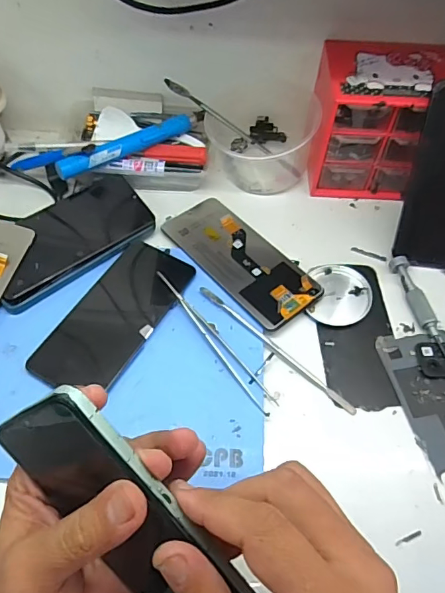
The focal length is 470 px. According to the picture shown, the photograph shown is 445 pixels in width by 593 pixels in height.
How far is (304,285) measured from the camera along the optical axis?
1.426 ft

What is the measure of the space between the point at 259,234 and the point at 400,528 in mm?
286

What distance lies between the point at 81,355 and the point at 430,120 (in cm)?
51.7

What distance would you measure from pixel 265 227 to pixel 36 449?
32.0 centimetres

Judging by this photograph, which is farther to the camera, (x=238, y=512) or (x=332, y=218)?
(x=332, y=218)

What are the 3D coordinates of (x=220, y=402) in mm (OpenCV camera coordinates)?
(-1, 86, 377)

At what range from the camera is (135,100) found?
53.6 cm

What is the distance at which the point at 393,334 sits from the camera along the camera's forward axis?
16.80 inches

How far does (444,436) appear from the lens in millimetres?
375

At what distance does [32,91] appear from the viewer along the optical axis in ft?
1.777

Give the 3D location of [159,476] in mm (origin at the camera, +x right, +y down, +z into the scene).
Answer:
(-28, 80, 207)

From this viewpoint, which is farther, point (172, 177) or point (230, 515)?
point (172, 177)

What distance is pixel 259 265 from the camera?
0.449 meters

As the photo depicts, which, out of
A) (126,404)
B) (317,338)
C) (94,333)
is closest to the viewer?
(126,404)

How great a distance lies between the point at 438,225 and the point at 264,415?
25.4 cm

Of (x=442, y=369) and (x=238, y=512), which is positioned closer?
(x=238, y=512)

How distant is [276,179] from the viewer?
1.723 feet

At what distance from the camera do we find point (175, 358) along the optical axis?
0.397 metres

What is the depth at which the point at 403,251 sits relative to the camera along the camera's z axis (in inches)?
18.27

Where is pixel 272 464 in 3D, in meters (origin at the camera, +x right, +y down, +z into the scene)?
(0.038, 0.128, 0.356)

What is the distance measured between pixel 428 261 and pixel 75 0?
446 millimetres

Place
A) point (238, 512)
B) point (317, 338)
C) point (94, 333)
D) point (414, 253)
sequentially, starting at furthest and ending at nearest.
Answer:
1. point (94, 333)
2. point (414, 253)
3. point (317, 338)
4. point (238, 512)

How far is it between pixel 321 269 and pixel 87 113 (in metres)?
0.325
